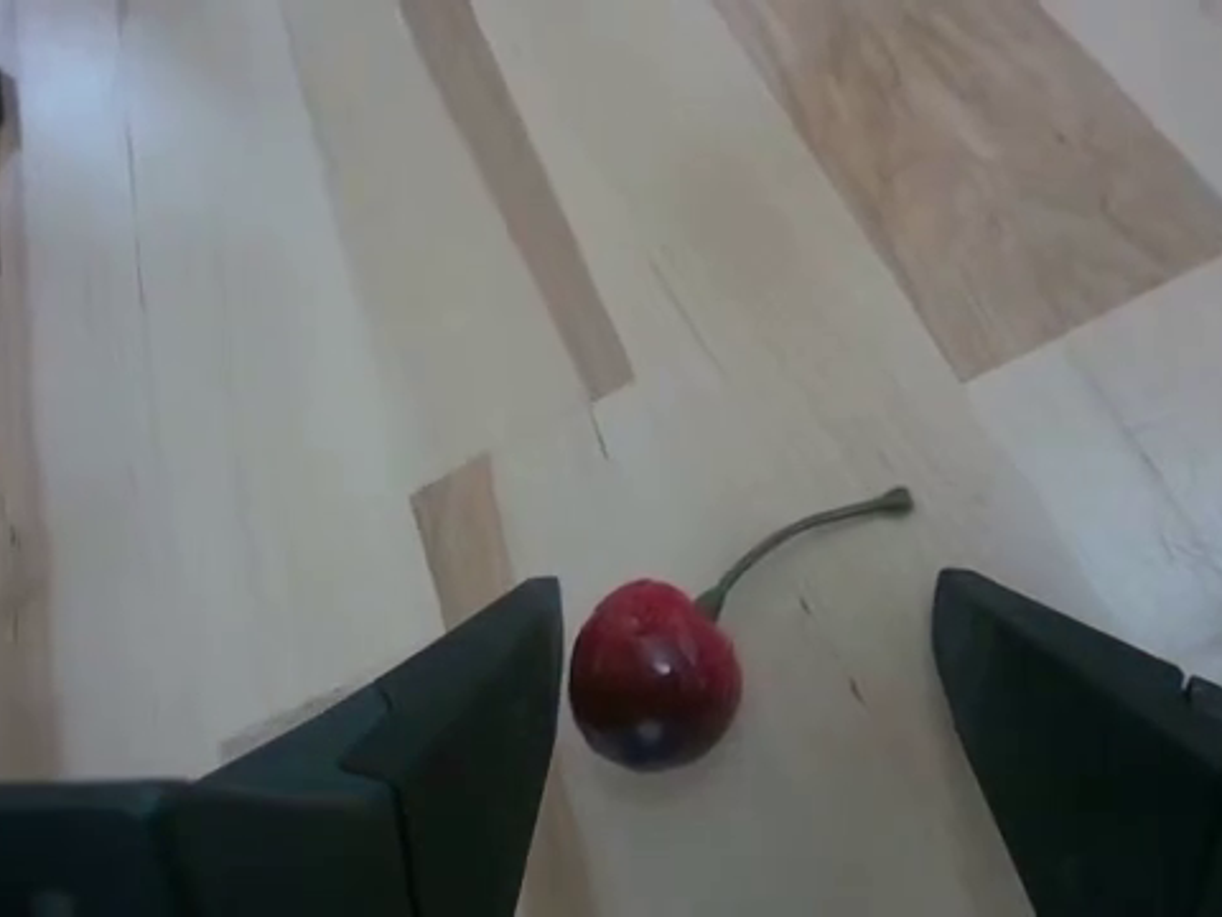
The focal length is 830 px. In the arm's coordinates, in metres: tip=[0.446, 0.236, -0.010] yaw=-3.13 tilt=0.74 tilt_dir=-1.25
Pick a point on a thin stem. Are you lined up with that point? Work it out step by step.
Thin stem: at (808, 523)
Where the gripper would land if lowered straight down: (758, 609)
Error right in the picture ≈ 0.007 m
Error up in the picture ≈ 0.012 m
Picture right, in the arm's axes = (cos(yaw), sin(yaw)) = (cos(-3.13), sin(-3.13)) = (-1.000, -0.012)
Picture up, in the arm's axes = (-sin(yaw), cos(yaw)) = (0.012, -1.000)
Move = error right × picture right + error up × picture up = 0.007 × (-1.000, -0.012) + 0.012 × (0.012, -1.000) = (-0.007, -0.012) m
Target = tip + move = (0.446, 0.236) + (-0.007, -0.012) = (0.439, 0.224) m
Length of the move = √((-0.007)² + (-0.012)²) = 0.014 m
Lined up (within 0.02 m)? 0.014 < 0.02, so yes
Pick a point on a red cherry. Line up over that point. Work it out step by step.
Red cherry: at (653, 673)
Where the gripper would land if lowered straight down: (758, 609)
Error right in the picture ≈ -0.010 m
Error up in the picture ≈ -0.010 m
Picture right, in the arm's axes = (cos(yaw), sin(yaw)) = (cos(-3.13), sin(-3.13)) = (-1.000, -0.012)
Picture up, in the arm's axes = (-sin(yaw), cos(yaw)) = (0.012, -1.000)
Move = error right × picture right + error up × picture up = -0.010 × (-1.000, -0.012) + (-0.010) × (0.012, -1.000) = (0.010, 0.010) m
Target = tip + move = (0.446, 0.236) + (0.010, 0.010) = (0.456, 0.246) m
Length of the move = √(0.010² + 0.010²) = 0.014 m
Lined up before moving (within 0.02 m)? 0.014 < 0.02, so yes
